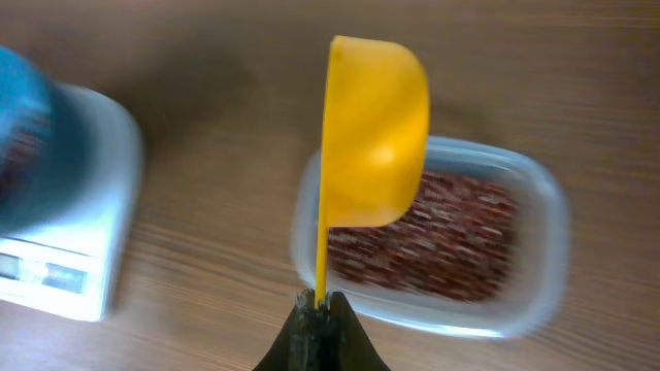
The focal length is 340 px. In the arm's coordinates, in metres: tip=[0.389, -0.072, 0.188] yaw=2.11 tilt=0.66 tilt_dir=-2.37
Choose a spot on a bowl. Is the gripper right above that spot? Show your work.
Bowl: pixel (502, 317)
Going straight down, the gripper lands at: (364, 277)
Gap right in the image ~ 0.083 m
Gap up in the image ~ -0.021 m
Image right, in the arm's axes = (cos(yaw), sin(yaw)) = (cos(2.11), sin(2.11)) = (-0.513, 0.858)
Image up, in the arm's axes = (-sin(yaw), cos(yaw)) = (-0.858, -0.513)
Move = gap right * image right + gap up * image up = 0.083 * (-0.513, 0.858) + (-0.021) * (-0.858, -0.513) = (-0.025, 0.082) m
New position = tip + move = (0.389, -0.072) + (-0.025, 0.082) = (0.364, 0.010) m
Distance to move = sqrt((-0.025)**2 + 0.082**2) = 0.086 m
Lined up (within 0.02 m)? 0.086 >= 0.02, so no
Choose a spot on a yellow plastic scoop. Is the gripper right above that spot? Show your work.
Yellow plastic scoop: pixel (376, 88)
Going straight down, the gripper lands at: (364, 277)
Gap right in the image ~ 0.016 m
Gap up in the image ~ 0.063 m
Image right, in the arm's axes = (cos(yaw), sin(yaw)) = (cos(2.11), sin(2.11)) = (-0.513, 0.858)
Image up, in the arm's axes = (-sin(yaw), cos(yaw)) = (-0.858, -0.513)
Move = gap right * image right + gap up * image up = 0.016 * (-0.513, 0.858) + 0.063 * (-0.858, -0.513) = (-0.062, -0.019) m
New position = tip + move = (0.389, -0.072) + (-0.062, -0.019) = (0.327, -0.091) m
Distance to move = sqrt((-0.062)**2 + (-0.019)**2) = 0.065 m
Lined up (within 0.02 m)? 0.065 >= 0.02, so no
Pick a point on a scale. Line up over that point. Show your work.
Scale: pixel (60, 253)
Going straight down, the gripper lands at: (364, 277)
Gap right in the image ~ -0.297 m
Gap up in the image ~ 0.014 m
Image right, in the arm's axes = (cos(yaw), sin(yaw)) = (cos(2.11), sin(2.11)) = (-0.513, 0.858)
Image up, in the arm's axes = (-sin(yaw), cos(yaw)) = (-0.858, -0.513)
Move = gap right * image right + gap up * image up = -0.297 * (-0.513, 0.858) + 0.014 * (-0.858, -0.513) = (0.140, -0.262) m
New position = tip + move = (0.389, -0.072) + (0.140, -0.262) = (0.529, -0.334) m
Distance to move = sqrt(0.140**2 + (-0.262)**2) = 0.297 m
Lined up before the move (within 0.02 m)? 0.297 >= 0.02, so no
